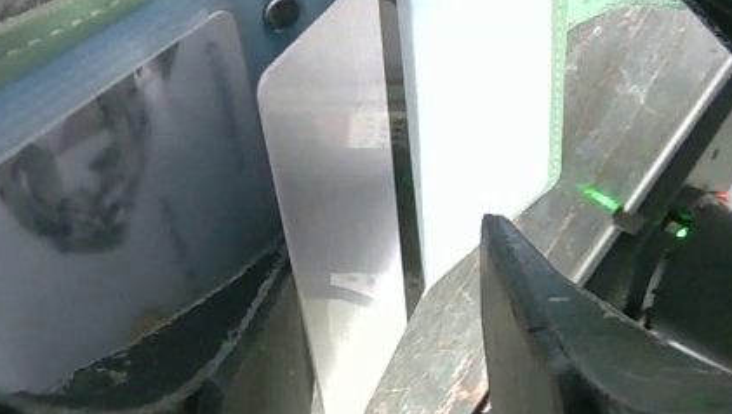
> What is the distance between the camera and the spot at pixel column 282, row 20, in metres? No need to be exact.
0.12 m
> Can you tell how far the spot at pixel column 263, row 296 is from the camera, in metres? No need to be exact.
0.10 m
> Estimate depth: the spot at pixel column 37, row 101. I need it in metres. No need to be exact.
0.09 m
